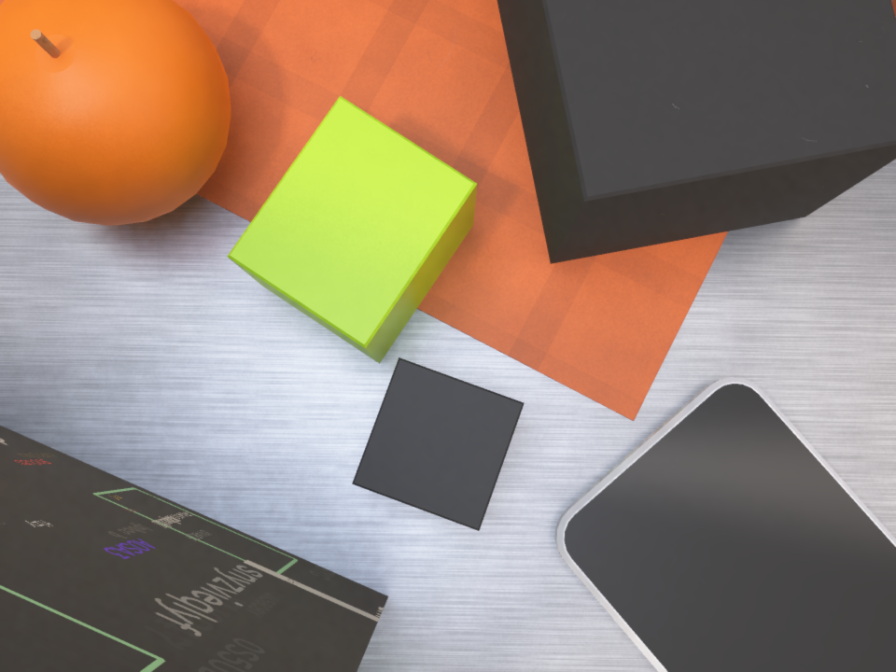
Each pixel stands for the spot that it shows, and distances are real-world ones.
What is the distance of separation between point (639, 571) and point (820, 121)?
13.1 centimetres

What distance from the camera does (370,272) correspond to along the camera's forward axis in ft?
0.744

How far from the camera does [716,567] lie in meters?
0.255

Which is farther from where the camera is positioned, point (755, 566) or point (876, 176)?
point (876, 176)

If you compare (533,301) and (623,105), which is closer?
(623,105)

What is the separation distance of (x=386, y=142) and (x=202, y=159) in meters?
0.052

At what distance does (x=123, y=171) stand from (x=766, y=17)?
0.529ft

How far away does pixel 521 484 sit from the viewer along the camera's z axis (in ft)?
0.873

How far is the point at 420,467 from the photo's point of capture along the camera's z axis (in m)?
0.232

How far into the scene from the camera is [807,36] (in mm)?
205

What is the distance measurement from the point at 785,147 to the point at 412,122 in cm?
11.9

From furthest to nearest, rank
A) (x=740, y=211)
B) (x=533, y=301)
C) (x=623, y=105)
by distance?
(x=533, y=301) → (x=740, y=211) → (x=623, y=105)

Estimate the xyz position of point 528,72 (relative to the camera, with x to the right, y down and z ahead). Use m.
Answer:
(0.022, -0.073, 0.246)

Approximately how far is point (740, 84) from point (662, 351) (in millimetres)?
91

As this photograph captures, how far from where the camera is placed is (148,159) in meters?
0.227

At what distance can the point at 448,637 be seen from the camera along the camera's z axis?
261mm

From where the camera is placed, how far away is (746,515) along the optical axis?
0.257 metres

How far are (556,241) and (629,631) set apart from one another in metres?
0.113

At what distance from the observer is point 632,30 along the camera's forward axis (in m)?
0.205

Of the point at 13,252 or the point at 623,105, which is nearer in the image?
the point at 623,105

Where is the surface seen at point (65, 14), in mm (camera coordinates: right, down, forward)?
(-94, -79, 218)

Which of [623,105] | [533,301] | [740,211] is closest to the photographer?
[623,105]

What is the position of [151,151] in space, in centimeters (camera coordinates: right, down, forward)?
(-7.6, -4.7, 22.6)
